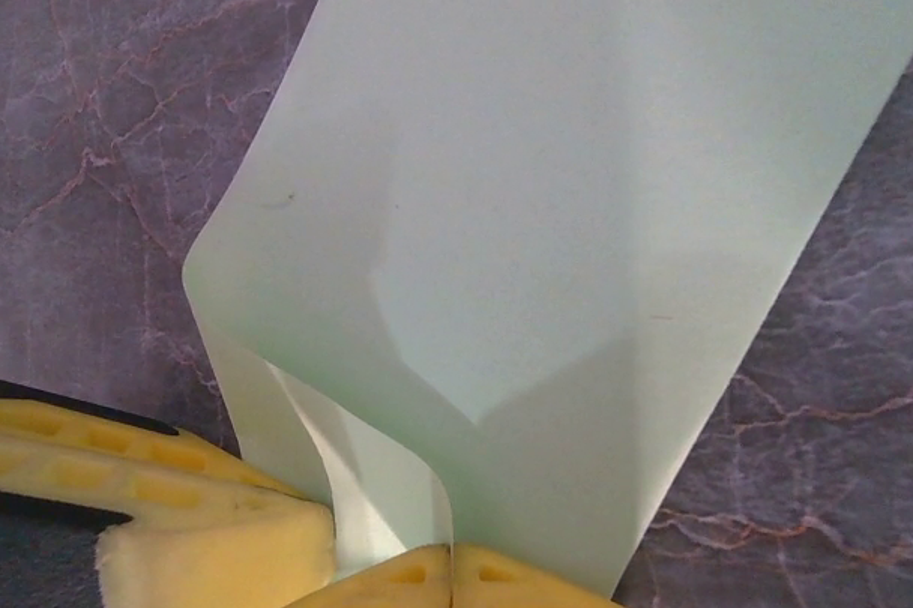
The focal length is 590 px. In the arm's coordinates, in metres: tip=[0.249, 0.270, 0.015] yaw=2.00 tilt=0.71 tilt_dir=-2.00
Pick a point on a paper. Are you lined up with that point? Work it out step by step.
Paper: pixel (571, 225)
Where the gripper would land if lowered vertically: (464, 571)
Error right in the image ≈ 0.018 m
Error up in the image ≈ 0.054 m
Image right, in the arm's axes = (cos(yaw), sin(yaw)) = (cos(2.00), sin(2.00)) = (-0.416, 0.909)
Image up, in the arm's axes = (-sin(yaw), cos(yaw)) = (-0.909, -0.416)
Move = error right × image right + error up × image up = 0.018 × (-0.416, 0.909) + 0.054 × (-0.909, -0.416) = (-0.057, -0.006) m
Target = tip + move = (0.249, 0.270) + (-0.057, -0.006) = (0.192, 0.264) m
Length of the move = √((-0.057)² + (-0.006)²) = 0.057 m
Lined up (within 0.02 m)? 0.057 ≥ 0.02, so no
